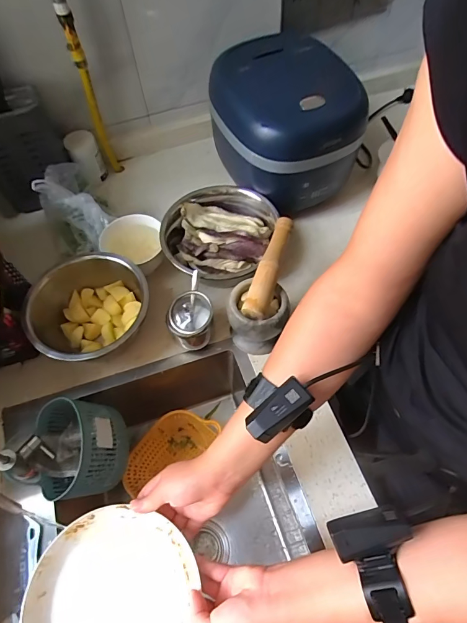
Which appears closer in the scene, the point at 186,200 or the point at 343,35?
the point at 186,200

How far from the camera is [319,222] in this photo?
2.668 ft

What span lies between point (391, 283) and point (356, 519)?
0.729 ft

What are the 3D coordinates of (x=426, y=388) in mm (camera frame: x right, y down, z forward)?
(191, 79, 358)

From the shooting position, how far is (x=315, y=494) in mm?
531

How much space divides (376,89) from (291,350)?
885 mm

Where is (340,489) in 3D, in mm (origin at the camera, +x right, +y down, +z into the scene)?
(164, 277, 535)

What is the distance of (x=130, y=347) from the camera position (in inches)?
27.74

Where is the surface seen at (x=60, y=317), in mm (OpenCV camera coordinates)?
(-319, 17, 667)

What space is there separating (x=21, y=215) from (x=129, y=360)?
464mm

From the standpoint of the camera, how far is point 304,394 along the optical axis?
0.35 metres

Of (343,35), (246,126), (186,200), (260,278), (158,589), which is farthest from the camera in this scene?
(343,35)

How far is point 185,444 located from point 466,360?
0.61m

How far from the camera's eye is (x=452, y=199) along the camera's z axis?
0.26 meters

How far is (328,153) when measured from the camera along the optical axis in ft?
2.26

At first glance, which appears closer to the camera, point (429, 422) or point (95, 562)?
point (429, 422)

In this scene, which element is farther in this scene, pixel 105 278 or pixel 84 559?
pixel 105 278

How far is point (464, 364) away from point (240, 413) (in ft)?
0.74

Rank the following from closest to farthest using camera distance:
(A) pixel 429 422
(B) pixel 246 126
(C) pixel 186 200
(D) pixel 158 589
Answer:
(A) pixel 429 422 < (D) pixel 158 589 < (B) pixel 246 126 < (C) pixel 186 200

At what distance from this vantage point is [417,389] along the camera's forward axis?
1.216 ft

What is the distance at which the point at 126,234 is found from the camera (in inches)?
29.34

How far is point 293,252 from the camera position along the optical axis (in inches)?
30.18

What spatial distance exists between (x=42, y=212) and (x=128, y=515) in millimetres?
690
